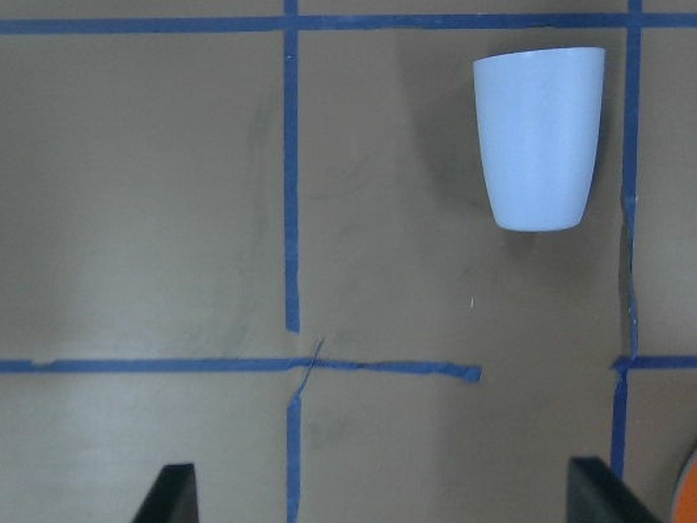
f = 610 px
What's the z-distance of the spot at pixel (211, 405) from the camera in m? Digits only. 0.444
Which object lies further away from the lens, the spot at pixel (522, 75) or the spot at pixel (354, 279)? spot at pixel (354, 279)
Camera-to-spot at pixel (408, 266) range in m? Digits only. 0.437
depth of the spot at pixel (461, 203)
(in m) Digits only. 0.434
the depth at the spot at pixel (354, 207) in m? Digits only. 0.432
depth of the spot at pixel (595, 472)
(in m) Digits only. 0.136
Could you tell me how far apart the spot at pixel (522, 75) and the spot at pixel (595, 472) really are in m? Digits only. 0.276
